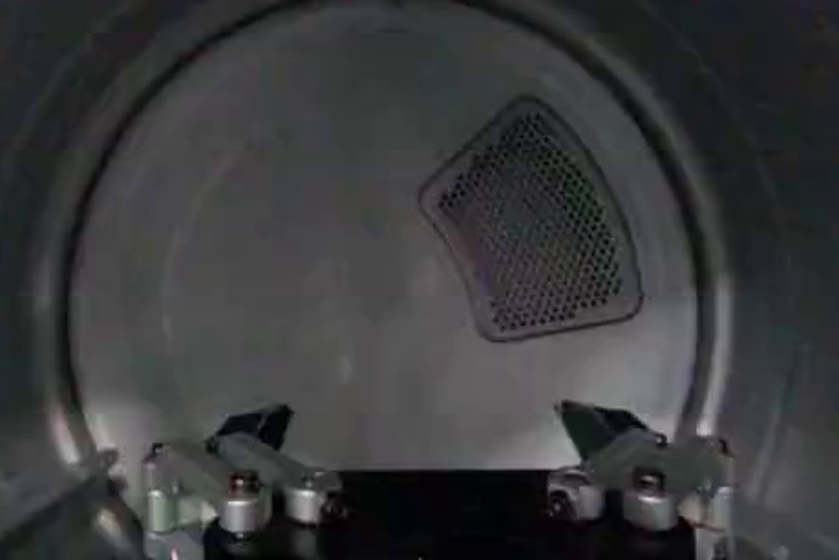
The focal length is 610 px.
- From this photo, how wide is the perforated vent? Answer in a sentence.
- That'd be about 14.9 centimeters.
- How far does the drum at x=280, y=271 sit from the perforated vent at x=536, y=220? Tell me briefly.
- Estimated: 23.3 centimeters.
